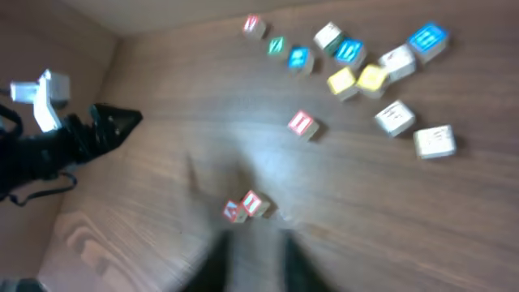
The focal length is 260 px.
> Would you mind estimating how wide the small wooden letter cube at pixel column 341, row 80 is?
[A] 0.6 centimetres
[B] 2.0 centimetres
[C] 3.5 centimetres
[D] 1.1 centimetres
C
